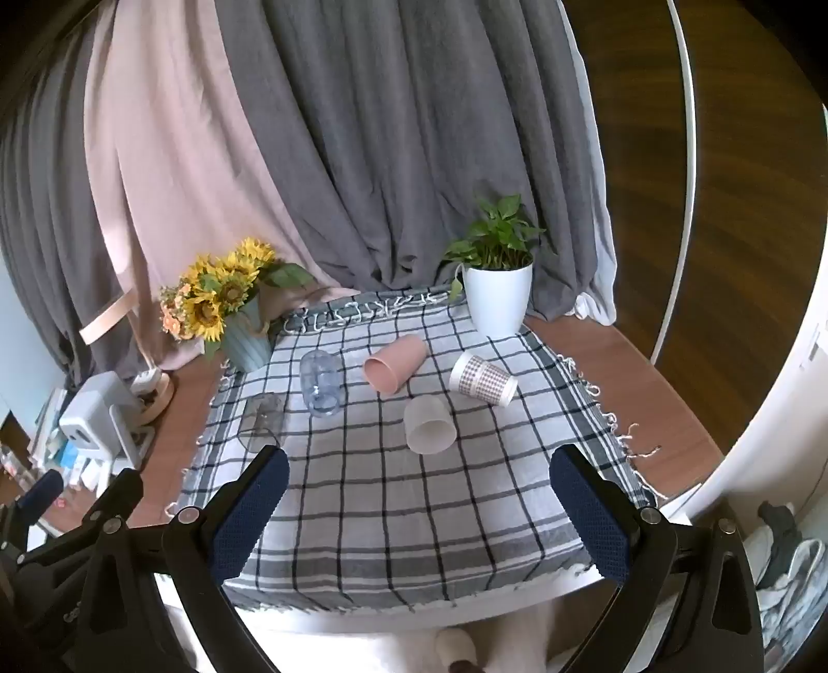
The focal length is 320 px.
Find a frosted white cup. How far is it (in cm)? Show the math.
Position in the image: (428, 425)
Opposite edges: (425, 395), (433, 454)
Apparent size = √((433 − 425)² + (454 − 395)²) = 60 px
True size ≈ 8.6 cm
Distance = focal length × true size ÷ apparent size = 320 × 8.6 ÷ 60 = 45.9 cm
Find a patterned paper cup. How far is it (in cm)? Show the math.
Position in the image: (483, 378)
Opposite edges: (452, 367), (513, 396)
Apparent size = √((513 − 452)² + (396 − 367)²) = 68 px
True size ≈ 10.3 cm
Distance = focal length × true size ÷ apparent size = 320 × 10.3 ÷ 68 = 48.5 cm
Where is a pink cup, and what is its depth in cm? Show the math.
Position in the image: (395, 361)
Opposite edges: (369, 384), (425, 345)
Apparent size = √((425 − 369)² + (384 − 345)²) = 68 px
True size ≈ 12.2 cm
Distance = focal length × true size ÷ apparent size = 320 × 12.2 ÷ 68 = 57.4 cm
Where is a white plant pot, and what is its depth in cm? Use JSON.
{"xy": [497, 303], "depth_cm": 58.3}
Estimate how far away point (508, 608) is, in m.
0.33
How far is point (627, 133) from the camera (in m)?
0.39
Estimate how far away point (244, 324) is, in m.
0.58
